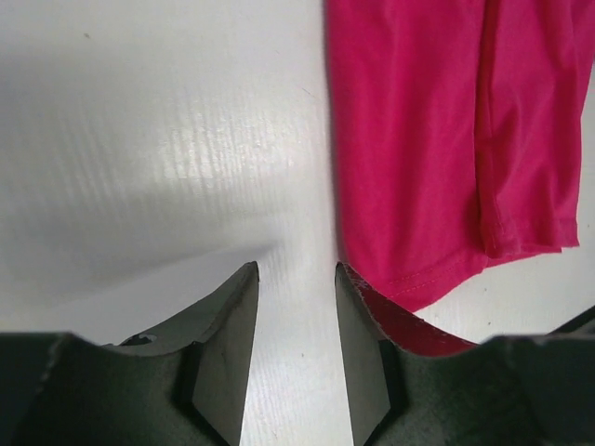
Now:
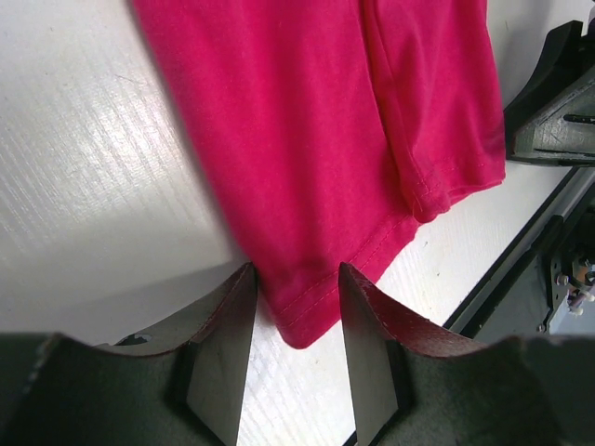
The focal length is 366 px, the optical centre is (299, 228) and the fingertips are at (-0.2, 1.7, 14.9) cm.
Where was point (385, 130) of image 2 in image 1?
[476, 177]
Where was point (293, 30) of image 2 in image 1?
[426, 85]
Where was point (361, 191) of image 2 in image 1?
[447, 219]
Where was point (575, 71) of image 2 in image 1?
out of view
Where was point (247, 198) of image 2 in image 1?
[363, 197]
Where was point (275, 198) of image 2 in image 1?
[382, 203]
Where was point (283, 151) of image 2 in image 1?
[394, 171]
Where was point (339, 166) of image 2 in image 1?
[435, 194]
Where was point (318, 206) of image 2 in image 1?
[413, 219]
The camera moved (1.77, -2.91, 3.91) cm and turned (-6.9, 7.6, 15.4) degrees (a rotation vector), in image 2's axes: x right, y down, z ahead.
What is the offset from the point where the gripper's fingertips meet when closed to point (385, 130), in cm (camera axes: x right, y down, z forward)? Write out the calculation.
Same point in image 1: (476, 177)
Lens distortion: small
Without the rotation = (476, 177) rotated by (6.9, -7.6, -15.4) degrees = (399, 97)
Disparity in y = 97 - 130 = -33 px
Pixels from centre = 97 - 228 = -131 px
Depth = (focal length * move down - pixels from centre * move ahead) / disparity = (366 * (-2.91) - (-131) * 3.91) / (-33) = (-1065.06 - (-512.21)) / (-33) = -552.85 / (-33) = 16.8 cm
Right of the camera = (x - centre x) * depth / focal length = (385 - 299) * 16.8 / 366 = 3.9 cm
Down from the camera = (y - centre y) * depth / focal length = (130 - 228) * 16.8 / 366 = -4.5 cm
Offset = (right, down, depth) - fingertips = (3.9, -4.5, 16.8) - (-0.2, 1.7, 14.9) = (4.1, -6.2, 1.9) cm
Between the fingers? no
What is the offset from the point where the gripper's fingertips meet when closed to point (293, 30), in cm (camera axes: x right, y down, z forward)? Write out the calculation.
Same point in image 1: (426, 85)
Lens distortion: small
Without the rotation = (426, 85) rotated by (6.9, -7.6, -15.4) degrees = (331, 13)
Disparity in x = 331 - 293 = 38 px
Pixels from centre = 331 - 299 = 32 px
Depth = (focal length * move right - pixels from centre * move ahead) / disparity = (366 * 1.77 - 32 * 3.91) / 38 = (647.82 - 125.12) / 38 = 522.7 / 38 = 13.8 cm
Right of the camera = (x - centre x) * depth / focal length = (293 - 299) * 13.8 / 366 = -0.2 cm
Down from the camera = (y - centre y) * depth / focal length = (30 - 228) * 13.8 / 366 = -7.5 cm
Offset = (right, down, depth) - fingertips = (-0.2, -7.5, 13.8) - (-0.2, 1.7, 14.9) = (0.0, -9.2, -1.1) cm
Between the fingers? no
